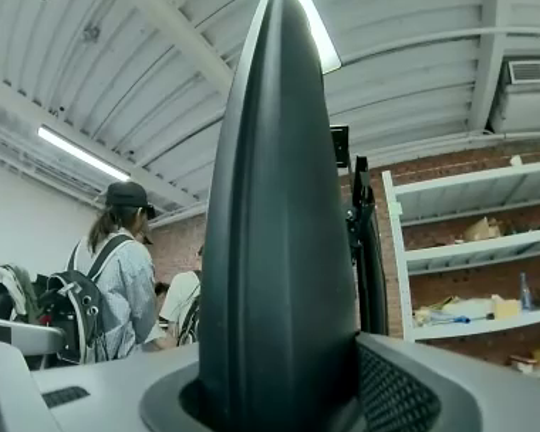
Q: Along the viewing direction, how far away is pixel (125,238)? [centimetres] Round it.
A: Roughly 75 cm from the viewpoint.
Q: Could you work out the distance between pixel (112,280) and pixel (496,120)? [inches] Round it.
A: Estimated: 110 in.
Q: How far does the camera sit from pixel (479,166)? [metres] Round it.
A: It's about 1.38 m away.
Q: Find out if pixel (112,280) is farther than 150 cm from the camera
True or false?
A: False
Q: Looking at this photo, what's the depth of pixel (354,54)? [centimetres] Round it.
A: 134 cm from the camera.
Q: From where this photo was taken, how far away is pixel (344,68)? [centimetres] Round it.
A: About 148 cm from the camera.
